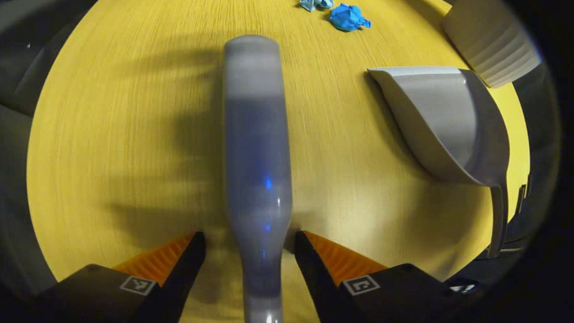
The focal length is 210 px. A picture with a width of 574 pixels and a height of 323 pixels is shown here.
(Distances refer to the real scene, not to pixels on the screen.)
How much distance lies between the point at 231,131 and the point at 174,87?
0.088 m

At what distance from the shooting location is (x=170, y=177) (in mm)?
135

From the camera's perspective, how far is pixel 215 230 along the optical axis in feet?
0.447

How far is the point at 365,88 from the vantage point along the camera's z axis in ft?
0.568

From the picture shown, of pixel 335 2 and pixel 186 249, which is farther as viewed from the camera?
pixel 335 2

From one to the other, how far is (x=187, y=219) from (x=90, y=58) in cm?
24.3

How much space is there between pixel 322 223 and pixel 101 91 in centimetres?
24.7

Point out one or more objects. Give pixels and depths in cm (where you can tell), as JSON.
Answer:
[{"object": "ribbed grey garbage bin", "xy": [490, 40]}, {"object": "yellow wooden counter", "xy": [127, 120], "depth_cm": 13.2}, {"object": "small grey broom", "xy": [255, 165], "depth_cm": 10.6}]

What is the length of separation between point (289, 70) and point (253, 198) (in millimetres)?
127

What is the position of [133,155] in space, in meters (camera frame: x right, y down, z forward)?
(-0.121, -0.003, 0.130)

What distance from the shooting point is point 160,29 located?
0.477 feet

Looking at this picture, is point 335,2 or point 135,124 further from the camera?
point 335,2

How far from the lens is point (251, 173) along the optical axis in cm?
10.6

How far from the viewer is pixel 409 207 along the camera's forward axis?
0.167 m

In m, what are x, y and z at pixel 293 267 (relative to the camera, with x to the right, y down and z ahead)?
(0.009, 0.095, 0.144)

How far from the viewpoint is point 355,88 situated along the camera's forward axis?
0.171m

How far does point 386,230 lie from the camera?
16.1cm
